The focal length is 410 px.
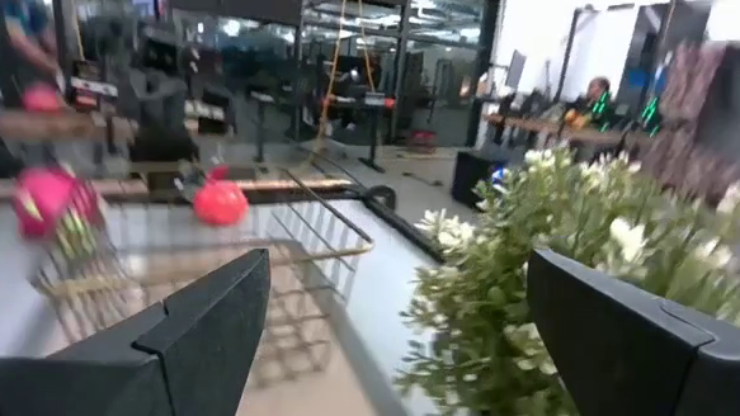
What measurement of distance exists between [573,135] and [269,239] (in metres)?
3.38

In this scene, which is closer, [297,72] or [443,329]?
[443,329]

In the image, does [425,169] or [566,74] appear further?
[425,169]

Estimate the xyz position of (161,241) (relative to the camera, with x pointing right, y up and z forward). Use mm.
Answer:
(-288, -46, 568)

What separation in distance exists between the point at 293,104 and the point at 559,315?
14.837 ft

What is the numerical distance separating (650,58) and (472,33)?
1929 mm

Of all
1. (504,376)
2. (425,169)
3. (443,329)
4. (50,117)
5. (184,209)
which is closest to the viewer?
(504,376)

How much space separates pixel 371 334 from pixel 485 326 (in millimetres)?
239

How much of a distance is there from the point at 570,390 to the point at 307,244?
21.12 inches

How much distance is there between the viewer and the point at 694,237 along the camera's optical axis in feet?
0.54

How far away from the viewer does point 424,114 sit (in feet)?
16.19

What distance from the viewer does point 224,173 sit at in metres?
0.78

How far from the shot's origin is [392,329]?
42.5 cm

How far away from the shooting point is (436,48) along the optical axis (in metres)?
4.78

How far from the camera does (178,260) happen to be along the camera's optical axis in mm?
521

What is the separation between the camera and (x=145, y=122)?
1.544ft

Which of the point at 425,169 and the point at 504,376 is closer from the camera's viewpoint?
the point at 504,376

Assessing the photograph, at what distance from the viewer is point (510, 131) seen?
4.02 metres

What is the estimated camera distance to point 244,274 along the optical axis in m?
0.09

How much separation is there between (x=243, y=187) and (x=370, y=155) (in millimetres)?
4082

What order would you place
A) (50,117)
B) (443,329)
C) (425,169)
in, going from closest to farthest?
(443,329) < (50,117) < (425,169)

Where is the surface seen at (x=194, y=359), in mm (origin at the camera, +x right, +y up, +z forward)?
(-29, -25, 68)

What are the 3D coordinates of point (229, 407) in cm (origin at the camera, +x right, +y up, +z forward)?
(-2.8, -4.0, 8.2)
